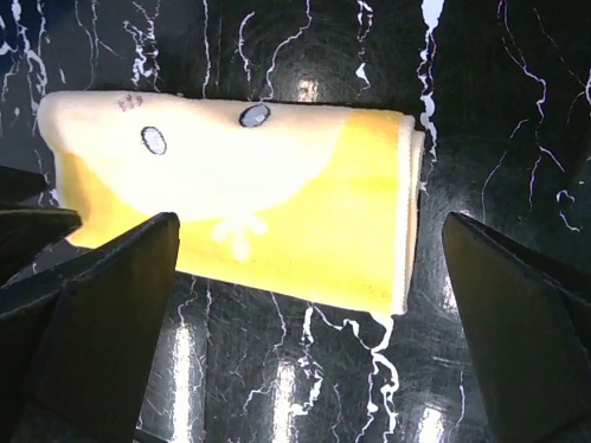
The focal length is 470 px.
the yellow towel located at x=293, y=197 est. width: 11.3 centimetres
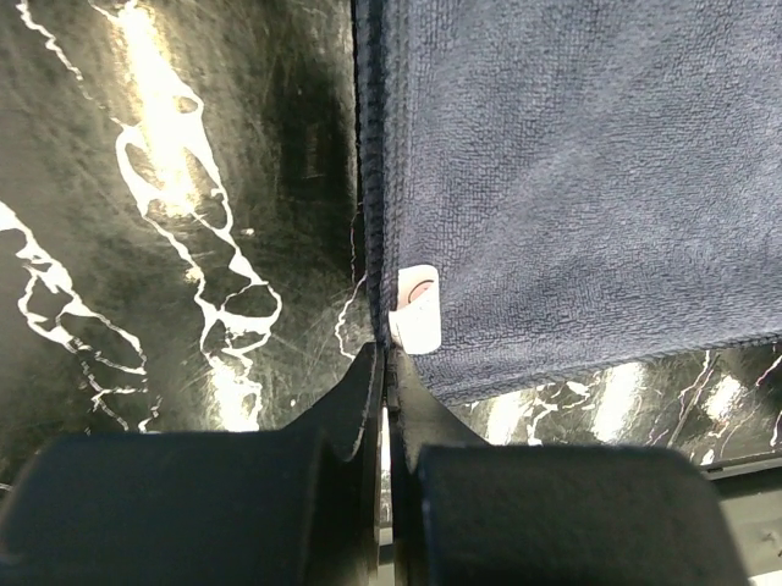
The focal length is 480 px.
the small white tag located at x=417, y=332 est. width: 1.6 centimetres
